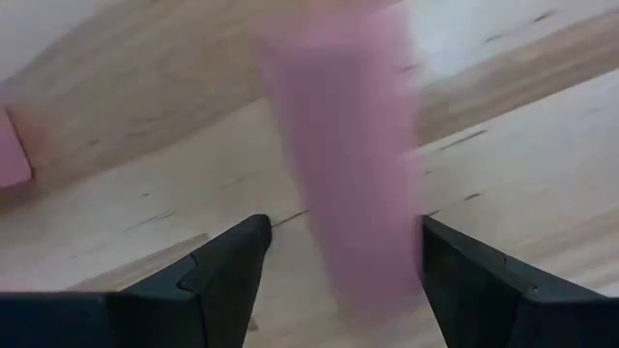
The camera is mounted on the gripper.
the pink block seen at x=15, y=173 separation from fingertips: 0.106 meters
